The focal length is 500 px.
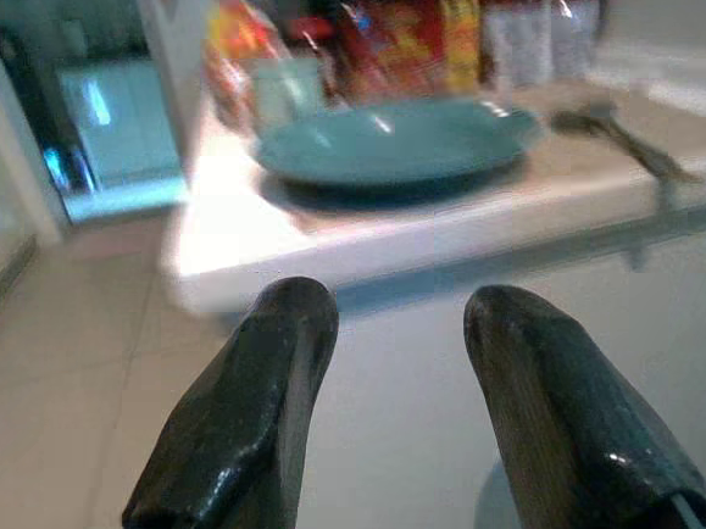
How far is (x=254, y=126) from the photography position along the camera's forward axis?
599 millimetres

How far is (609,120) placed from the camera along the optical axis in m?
0.465

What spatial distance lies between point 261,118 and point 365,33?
0.185m

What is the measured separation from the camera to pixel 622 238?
404 mm

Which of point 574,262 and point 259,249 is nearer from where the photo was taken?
point 259,249

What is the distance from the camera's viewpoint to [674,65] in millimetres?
568

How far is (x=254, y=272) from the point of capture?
319 mm

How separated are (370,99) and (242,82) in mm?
168

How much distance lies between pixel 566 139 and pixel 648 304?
6.67 inches

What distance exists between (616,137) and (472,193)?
17.7 cm

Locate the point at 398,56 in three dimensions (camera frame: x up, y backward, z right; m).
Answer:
(0.267, -0.629, 0.058)

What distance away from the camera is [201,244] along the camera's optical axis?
0.337 m

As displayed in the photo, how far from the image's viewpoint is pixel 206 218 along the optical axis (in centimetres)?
37.6

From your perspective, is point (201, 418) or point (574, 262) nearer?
point (201, 418)

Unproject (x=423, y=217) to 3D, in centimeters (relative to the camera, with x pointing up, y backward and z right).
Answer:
(3.2, -33.8, 4.8)

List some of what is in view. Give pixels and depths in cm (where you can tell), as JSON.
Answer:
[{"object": "utensil", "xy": [624, 144], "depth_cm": 42.0}, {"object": "teal plate", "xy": [393, 142]}]

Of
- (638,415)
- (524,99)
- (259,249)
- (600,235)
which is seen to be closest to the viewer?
(638,415)

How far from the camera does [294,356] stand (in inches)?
2.84
